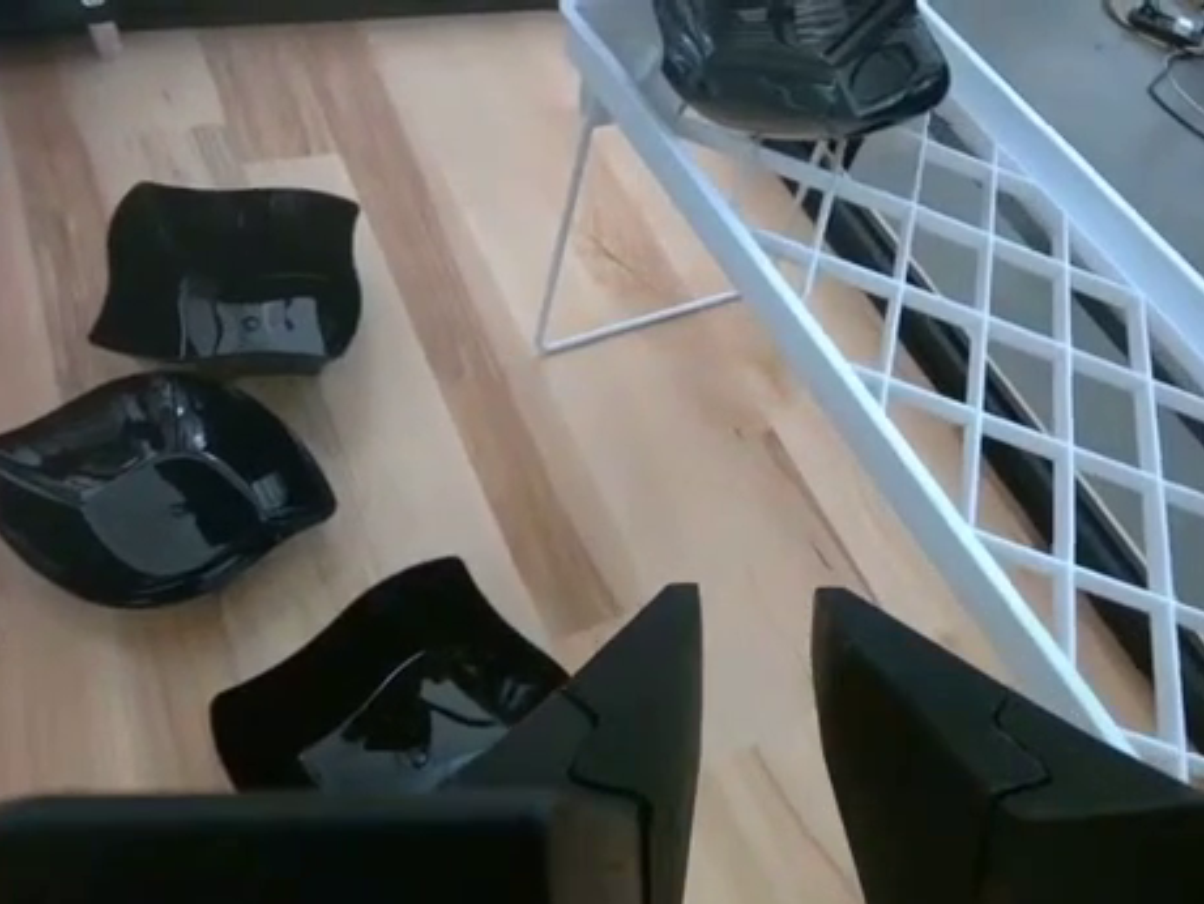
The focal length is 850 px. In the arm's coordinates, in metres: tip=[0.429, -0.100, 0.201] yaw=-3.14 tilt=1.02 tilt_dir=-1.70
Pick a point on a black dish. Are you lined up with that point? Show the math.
Black dish: at (800, 69)
Where the gripper would land if lowered vertically: (579, 901)
Offset right in the image ≈ 0.025 m
Offset up in the image ≈ 0.171 m
Image right, in the arm's axes = (cos(yaw), sin(yaw)) = (cos(-3.14), sin(-3.14)) = (-1.000, -0.002)
Image up, in the arm's axes = (-sin(yaw), cos(yaw)) = (0.002, -1.000)
Move = offset right * image right + offset up * image up = 0.025 * (-1.000, -0.002) + 0.171 * (0.002, -1.000) = (-0.025, -0.171) m
Goal = tip + move = (0.429, -0.100) + (-0.025, -0.171) = (0.404, -0.271) m
Length of the move = sqrt((-0.025)^2 + (-0.171)^2) = 0.173 m
Lined up (within 0.02 m)? 0.173 >= 0.02, so no
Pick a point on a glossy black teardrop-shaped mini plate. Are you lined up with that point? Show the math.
Glossy black teardrop-shaped mini plate: at (144, 492)
Where the gripper would land if lowered vertically: (579, 901)
Offset right in the image ≈ -0.154 m
Offset up in the image ≈ 0.108 m
Image right, in the arm's axes = (cos(yaw), sin(yaw)) = (cos(-3.14), sin(-3.14)) = (-1.000, -0.002)
Image up, in the arm's axes = (-sin(yaw), cos(yaw)) = (0.002, -1.000)
Move = offset right * image right + offset up * image up = -0.154 * (-1.000, -0.002) + 0.108 * (0.002, -1.000) = (0.154, -0.108) m
Goal = tip + move = (0.429, -0.100) + (0.154, -0.108) = (0.583, -0.208) m
Length of the move = sqrt(0.154^2 + (-0.108)^2) = 0.188 m
Lined up (within 0.02 m)? 0.188 >= 0.02, so no
